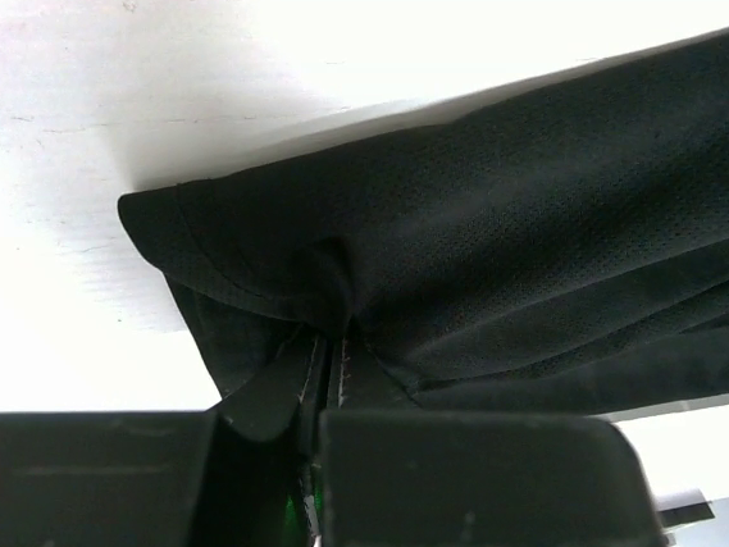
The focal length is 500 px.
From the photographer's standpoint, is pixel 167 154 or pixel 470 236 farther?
pixel 470 236

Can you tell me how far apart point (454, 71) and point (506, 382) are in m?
0.147

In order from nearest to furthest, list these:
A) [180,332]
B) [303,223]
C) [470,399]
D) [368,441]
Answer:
[368,441] → [303,223] → [180,332] → [470,399]

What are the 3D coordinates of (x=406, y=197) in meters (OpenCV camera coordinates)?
(0.009, -0.017, 0.112)

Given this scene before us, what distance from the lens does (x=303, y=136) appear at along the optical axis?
10.4cm

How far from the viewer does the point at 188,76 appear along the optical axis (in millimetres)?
88

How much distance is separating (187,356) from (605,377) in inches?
7.24

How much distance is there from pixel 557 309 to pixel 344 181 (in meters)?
0.093

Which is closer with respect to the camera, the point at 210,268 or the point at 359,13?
the point at 359,13

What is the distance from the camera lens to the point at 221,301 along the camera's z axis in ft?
0.429

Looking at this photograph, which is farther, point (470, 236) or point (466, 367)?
point (466, 367)

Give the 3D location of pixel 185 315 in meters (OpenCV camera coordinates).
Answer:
(-0.049, 0.012, 0.137)

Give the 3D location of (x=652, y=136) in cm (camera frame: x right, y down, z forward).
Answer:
(6.5, -3.1, 11.4)

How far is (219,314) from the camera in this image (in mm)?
136

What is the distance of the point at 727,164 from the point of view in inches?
4.68

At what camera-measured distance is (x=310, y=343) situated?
0.384 feet

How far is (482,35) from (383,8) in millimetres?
20

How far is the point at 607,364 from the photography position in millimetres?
229

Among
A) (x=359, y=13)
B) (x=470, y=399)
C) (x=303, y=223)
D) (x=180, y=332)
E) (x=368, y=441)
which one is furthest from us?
(x=470, y=399)

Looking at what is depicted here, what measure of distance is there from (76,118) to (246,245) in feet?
0.138

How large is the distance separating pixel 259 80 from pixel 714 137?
0.337 feet

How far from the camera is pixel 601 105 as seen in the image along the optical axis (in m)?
0.107

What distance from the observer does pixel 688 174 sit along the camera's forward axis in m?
0.121
